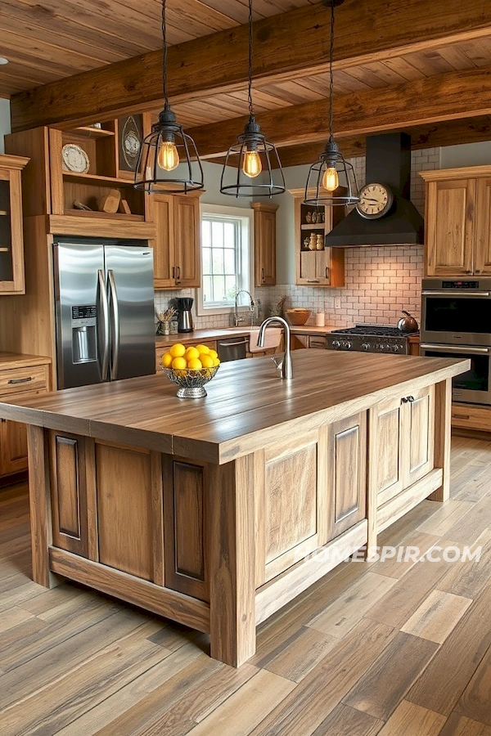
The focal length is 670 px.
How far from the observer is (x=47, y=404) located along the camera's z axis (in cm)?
301

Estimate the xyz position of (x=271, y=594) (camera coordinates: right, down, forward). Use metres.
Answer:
(0.11, 0.95, 2.80)

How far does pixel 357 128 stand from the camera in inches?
210

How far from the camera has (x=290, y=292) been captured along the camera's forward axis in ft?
26.7

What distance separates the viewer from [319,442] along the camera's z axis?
10.2ft

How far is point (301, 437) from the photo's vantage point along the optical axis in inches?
117

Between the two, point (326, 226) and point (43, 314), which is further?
point (326, 226)

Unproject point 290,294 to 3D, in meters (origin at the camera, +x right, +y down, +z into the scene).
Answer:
(0.54, -0.89, 8.16)

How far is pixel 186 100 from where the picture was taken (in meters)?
4.18

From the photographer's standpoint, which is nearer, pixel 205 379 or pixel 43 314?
pixel 205 379

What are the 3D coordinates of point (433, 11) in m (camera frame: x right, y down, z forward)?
(0.89, -1.69, 3.18)

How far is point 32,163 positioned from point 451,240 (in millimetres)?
3677

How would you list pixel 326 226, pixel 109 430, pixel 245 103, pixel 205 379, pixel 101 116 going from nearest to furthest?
1. pixel 109 430
2. pixel 205 379
3. pixel 101 116
4. pixel 245 103
5. pixel 326 226

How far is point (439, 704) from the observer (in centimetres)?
232

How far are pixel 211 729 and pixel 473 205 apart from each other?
201 inches

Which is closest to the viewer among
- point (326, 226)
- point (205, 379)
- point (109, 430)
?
point (109, 430)

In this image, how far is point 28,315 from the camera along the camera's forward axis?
5.19 metres

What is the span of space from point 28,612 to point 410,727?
1719 millimetres

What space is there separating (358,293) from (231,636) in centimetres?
546

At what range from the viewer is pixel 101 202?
5.74 m

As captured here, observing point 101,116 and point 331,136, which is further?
point 101,116

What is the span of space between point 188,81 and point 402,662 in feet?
11.0

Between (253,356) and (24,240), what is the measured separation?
2.86m
